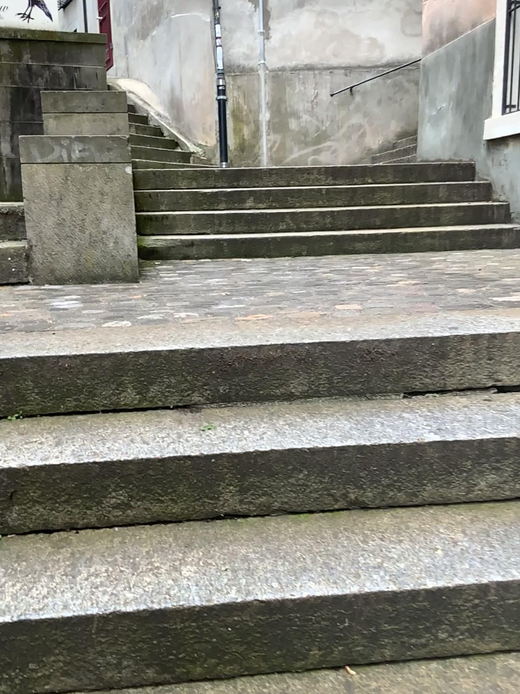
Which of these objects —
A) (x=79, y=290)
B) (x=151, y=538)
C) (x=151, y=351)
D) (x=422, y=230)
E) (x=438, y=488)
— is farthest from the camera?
(x=422, y=230)

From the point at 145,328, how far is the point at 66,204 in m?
1.38

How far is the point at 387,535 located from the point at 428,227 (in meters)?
3.49

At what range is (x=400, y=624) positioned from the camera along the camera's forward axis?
1.32m

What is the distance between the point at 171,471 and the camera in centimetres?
151

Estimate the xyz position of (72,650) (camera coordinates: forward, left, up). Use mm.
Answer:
(1238, 344, -557)

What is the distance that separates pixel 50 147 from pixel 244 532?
7.32 feet

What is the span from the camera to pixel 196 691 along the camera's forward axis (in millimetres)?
1259

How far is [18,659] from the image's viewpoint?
4.03ft

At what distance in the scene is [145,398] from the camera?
1784 mm

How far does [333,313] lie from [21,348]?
957 mm

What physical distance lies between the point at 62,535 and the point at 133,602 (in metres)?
0.32

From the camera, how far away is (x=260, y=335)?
184 centimetres

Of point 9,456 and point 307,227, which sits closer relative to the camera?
point 9,456

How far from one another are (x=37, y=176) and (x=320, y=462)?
2153 mm

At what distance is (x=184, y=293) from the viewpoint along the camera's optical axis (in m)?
2.67

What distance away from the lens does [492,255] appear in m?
3.79

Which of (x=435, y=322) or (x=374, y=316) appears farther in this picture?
(x=374, y=316)

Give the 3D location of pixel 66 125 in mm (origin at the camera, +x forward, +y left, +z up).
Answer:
(3292, 942, 1077)

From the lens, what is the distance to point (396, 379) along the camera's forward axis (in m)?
1.85

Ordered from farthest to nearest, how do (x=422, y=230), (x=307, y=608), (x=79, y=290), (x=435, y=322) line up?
(x=422, y=230), (x=79, y=290), (x=435, y=322), (x=307, y=608)

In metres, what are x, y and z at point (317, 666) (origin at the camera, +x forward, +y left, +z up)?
(1.31, -0.11, -0.62)
